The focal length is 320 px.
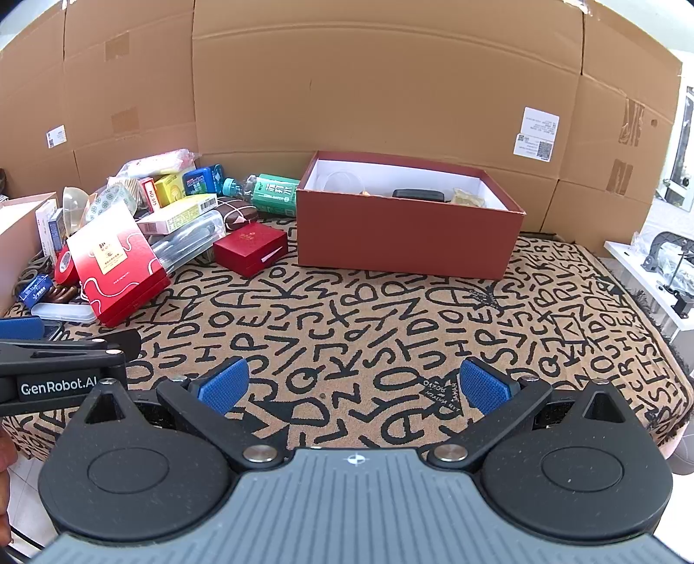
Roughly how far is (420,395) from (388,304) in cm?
12.7

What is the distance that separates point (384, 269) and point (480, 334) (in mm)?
152

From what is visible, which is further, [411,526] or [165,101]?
[165,101]

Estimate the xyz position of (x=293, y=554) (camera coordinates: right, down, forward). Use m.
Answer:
(-0.009, 0.038, 0.033)

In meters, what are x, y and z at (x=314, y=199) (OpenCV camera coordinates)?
(-0.050, -0.093, 0.365)

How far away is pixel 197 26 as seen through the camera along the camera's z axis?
0.368 meters

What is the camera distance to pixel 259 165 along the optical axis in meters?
0.527

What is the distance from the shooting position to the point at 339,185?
47.9cm

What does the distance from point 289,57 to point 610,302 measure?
0.639 m

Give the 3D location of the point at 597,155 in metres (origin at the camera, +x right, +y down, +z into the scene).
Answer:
(0.473, -0.247, 0.477)

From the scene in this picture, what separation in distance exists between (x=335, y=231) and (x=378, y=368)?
0.582 feet

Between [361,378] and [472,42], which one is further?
[472,42]

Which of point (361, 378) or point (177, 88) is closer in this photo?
point (361, 378)

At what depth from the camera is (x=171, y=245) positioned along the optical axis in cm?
38.1

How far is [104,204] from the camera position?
1.382ft

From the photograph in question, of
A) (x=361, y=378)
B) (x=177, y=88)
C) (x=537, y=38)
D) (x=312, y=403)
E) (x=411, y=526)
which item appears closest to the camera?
(x=411, y=526)

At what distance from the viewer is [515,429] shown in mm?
64

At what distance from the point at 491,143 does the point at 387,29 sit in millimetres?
258

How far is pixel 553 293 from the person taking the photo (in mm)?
415

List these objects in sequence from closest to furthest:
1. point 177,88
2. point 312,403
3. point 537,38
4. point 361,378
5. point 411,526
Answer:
1. point 411,526
2. point 312,403
3. point 361,378
4. point 537,38
5. point 177,88

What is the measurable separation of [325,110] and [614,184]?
0.605 meters

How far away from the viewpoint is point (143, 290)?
316 millimetres

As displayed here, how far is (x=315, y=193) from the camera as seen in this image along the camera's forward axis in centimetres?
36.1
